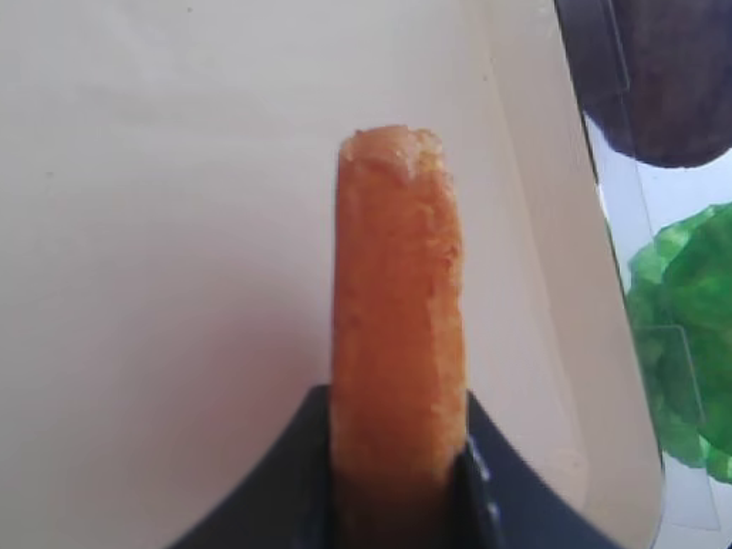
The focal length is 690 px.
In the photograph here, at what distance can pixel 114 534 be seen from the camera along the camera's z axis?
14.8 cm

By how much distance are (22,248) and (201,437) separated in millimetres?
55

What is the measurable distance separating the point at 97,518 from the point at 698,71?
0.656 feet

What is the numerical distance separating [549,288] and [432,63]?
85 millimetres

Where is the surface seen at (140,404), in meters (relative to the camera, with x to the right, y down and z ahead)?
(-0.048, 0.028, 0.152)

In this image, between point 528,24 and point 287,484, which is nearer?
point 287,484

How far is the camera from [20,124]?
0.14 meters

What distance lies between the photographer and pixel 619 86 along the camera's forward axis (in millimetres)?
230

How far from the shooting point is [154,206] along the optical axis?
15.6 cm

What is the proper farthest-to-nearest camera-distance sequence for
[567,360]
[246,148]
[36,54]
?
[567,360] > [246,148] > [36,54]

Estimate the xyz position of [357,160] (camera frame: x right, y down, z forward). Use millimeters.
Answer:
(-1, -14, 84)

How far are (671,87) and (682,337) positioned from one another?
0.09 metres

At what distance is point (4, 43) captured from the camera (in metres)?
0.14

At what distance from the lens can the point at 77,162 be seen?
147 millimetres

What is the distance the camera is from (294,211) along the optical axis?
0.18 meters

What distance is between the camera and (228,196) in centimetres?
16.7

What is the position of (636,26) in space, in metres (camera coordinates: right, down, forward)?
(0.086, -0.079, 0.219)

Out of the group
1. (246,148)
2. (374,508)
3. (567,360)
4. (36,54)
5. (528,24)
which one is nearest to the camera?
(374,508)

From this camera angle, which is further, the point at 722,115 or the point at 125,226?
the point at 722,115

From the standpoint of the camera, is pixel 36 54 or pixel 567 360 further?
pixel 567 360

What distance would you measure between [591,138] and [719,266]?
6.4 centimetres

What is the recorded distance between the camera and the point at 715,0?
19.7 centimetres

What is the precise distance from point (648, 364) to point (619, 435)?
3.2 centimetres
